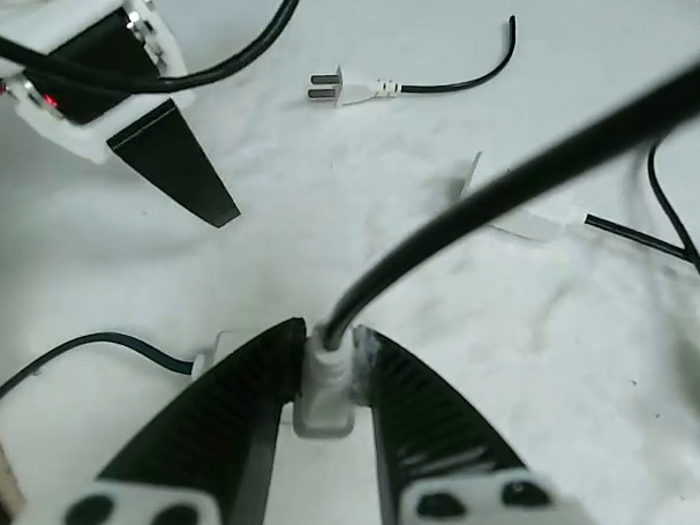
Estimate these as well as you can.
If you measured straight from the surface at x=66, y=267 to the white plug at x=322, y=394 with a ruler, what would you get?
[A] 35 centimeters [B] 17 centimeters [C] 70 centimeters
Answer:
B
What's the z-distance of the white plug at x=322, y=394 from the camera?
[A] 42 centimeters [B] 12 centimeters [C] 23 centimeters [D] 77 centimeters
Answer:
B
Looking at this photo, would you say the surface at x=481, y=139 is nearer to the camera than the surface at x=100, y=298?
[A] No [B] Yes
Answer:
A
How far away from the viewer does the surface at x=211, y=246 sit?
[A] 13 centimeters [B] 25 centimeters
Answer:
B
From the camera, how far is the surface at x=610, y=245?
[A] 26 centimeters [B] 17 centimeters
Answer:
A
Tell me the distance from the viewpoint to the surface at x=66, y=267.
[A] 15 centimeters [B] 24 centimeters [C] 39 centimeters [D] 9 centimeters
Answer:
B
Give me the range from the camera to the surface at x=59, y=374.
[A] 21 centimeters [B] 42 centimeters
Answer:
A
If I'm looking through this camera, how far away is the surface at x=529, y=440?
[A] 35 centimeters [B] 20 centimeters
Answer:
B
